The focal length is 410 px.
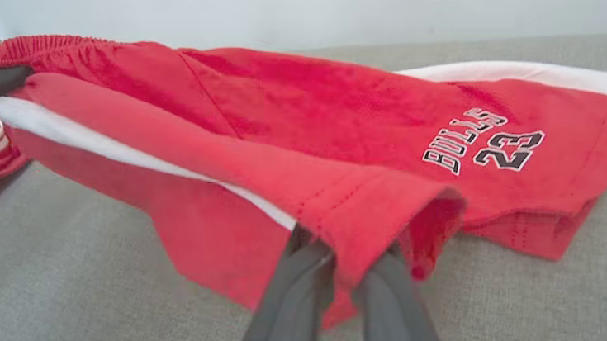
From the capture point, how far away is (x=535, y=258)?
176 millimetres

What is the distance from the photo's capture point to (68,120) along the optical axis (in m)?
0.221

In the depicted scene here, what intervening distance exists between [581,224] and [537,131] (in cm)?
6.1

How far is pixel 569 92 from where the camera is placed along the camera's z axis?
0.225m

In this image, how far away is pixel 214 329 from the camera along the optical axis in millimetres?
215

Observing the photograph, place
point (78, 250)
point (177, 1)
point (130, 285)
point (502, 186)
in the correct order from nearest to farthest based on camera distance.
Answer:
point (502, 186) < point (130, 285) < point (78, 250) < point (177, 1)

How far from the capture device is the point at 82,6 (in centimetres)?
76.7

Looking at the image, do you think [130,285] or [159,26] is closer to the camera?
[130,285]

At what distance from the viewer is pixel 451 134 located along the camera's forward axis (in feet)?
0.794

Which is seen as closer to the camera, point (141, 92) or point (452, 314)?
point (452, 314)

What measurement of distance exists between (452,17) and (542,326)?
1.349 feet

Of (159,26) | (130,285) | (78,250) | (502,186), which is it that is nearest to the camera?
(502,186)

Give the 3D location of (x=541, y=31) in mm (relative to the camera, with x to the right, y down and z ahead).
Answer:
(276, -162, 433)

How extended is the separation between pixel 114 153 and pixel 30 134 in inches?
3.18

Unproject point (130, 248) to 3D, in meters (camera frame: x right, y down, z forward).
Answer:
(-0.110, 0.050, 0.276)

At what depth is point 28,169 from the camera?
41.1 centimetres

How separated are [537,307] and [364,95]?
6.78 inches

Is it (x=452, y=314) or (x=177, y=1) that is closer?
(x=452, y=314)

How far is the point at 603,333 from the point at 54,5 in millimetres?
955

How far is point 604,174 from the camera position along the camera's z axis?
0.584 ft

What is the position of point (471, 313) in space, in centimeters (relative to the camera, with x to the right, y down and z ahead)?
(7.3, 6.3, 17.2)

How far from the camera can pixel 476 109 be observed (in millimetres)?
252

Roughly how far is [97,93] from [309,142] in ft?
0.397
